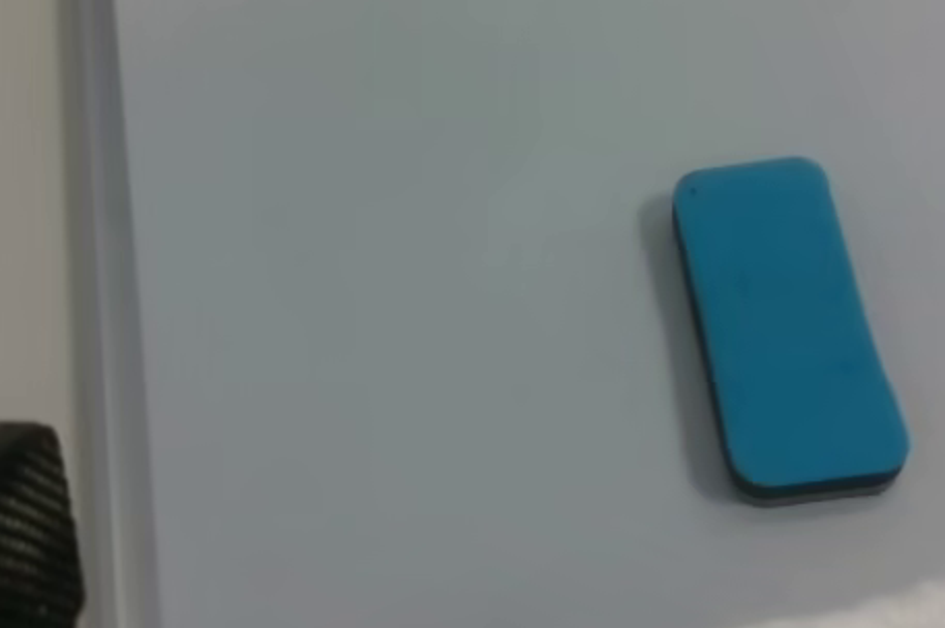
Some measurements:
width of the eraser (cm) = 5.2
the eraser long side (cm) = 11.0
measured depth of the eraser (cm) = 38.9
